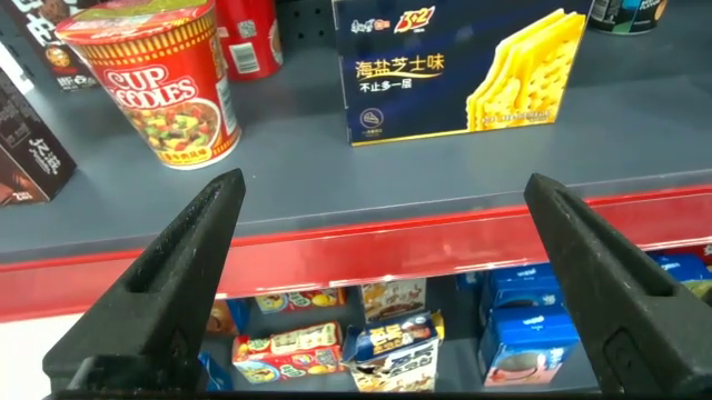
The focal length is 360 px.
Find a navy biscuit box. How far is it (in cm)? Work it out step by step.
Pixel: (456, 65)
Edges: (342, 72), (569, 72)
Size in pixels = 569 - 342 = 227 px
Actual size ≈ 16.3 cm
Depth = focal length * actual size / size in pixels = 360 * 16.3 / 227 = 25.9 cm
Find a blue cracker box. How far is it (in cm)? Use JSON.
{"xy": [530, 338], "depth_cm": 46.2}
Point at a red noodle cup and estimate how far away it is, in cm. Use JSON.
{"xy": [145, 40], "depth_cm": 20.5}
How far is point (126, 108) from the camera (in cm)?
24.6
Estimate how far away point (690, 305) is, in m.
0.073
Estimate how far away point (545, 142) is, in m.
0.271
